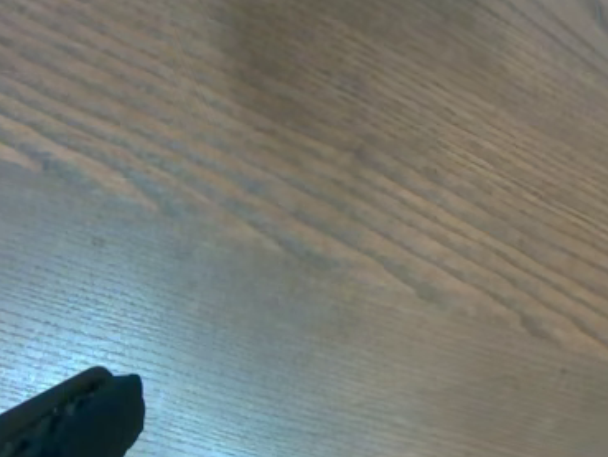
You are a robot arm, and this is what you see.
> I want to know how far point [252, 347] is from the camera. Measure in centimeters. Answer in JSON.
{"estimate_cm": 32.2}
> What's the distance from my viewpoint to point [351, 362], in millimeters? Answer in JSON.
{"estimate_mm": 333}
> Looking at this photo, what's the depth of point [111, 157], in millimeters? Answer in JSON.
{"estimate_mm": 302}
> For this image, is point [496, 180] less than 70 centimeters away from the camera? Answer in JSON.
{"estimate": true}
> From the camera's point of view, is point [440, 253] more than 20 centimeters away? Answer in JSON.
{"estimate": true}
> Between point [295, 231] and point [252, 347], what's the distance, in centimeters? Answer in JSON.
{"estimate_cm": 7.1}
